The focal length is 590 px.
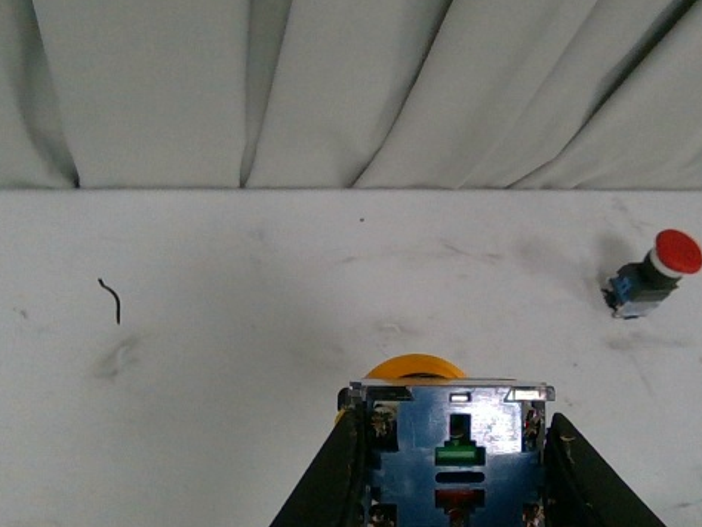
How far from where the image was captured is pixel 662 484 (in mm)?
379

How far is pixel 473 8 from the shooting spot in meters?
0.298

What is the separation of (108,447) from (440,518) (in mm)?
281

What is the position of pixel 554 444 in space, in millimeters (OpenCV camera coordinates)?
(30, 27, 84)

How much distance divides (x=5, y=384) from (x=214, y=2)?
231mm

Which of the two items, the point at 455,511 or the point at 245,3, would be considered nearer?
the point at 455,511

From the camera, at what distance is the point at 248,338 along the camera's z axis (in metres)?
0.378

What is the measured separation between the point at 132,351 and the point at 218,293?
0.064 metres

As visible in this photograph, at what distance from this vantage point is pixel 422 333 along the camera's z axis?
1.337 ft

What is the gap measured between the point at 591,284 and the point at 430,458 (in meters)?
0.419

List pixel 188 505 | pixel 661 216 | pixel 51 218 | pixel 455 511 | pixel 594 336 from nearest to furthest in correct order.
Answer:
pixel 455 511
pixel 188 505
pixel 51 218
pixel 594 336
pixel 661 216

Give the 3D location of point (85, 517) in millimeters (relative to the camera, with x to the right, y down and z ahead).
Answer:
(-134, 129, 302)

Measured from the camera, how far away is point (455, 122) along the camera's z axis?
14.95 inches

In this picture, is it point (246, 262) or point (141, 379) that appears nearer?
point (141, 379)

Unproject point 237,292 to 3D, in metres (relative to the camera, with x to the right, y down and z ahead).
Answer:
(-0.074, 0.019, 0.396)

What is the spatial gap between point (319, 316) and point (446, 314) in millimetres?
93

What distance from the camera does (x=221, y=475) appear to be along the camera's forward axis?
1.070ft

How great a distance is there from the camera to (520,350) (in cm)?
41.7

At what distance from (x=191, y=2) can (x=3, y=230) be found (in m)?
0.207

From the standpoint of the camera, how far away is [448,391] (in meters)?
0.092

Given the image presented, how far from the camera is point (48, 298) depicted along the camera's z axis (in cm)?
36.6

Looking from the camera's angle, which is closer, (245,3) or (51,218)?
(245,3)

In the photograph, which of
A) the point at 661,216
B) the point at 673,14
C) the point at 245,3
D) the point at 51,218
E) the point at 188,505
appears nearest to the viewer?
the point at 245,3
